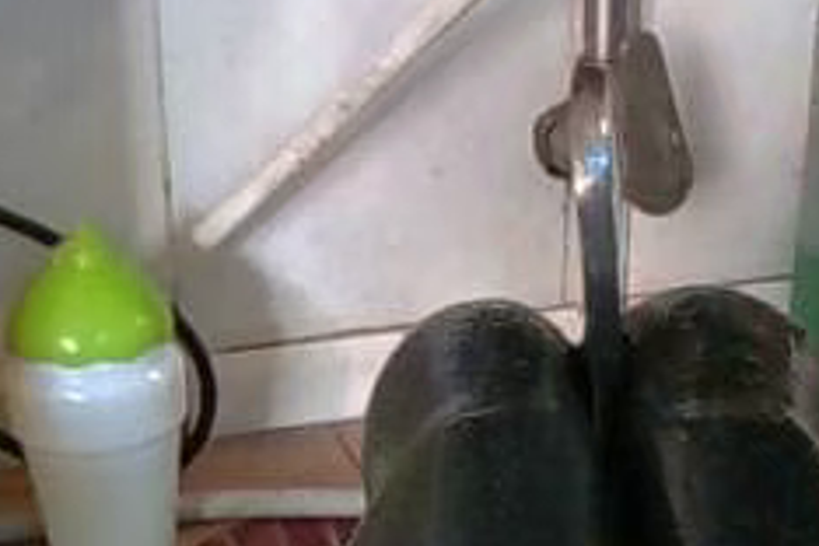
How wide is the green cap seen at column 96, row 309, for grasping purposes? Use m. Answer: 0.037
What's the camera's distance to the green cap seen at column 96, row 309? Use m. Answer: 0.416
